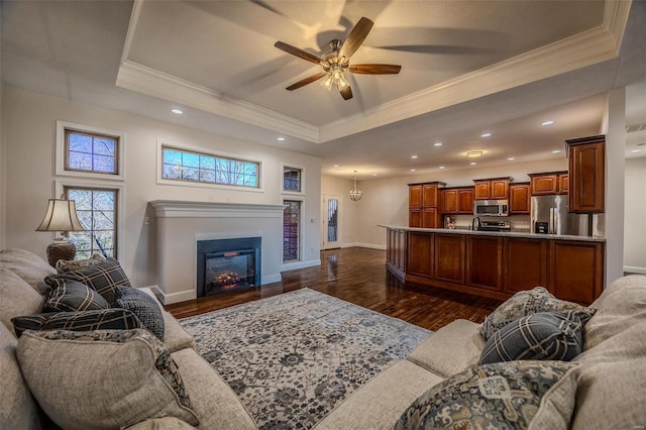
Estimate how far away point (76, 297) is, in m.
1.350
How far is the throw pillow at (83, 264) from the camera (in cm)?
214.3
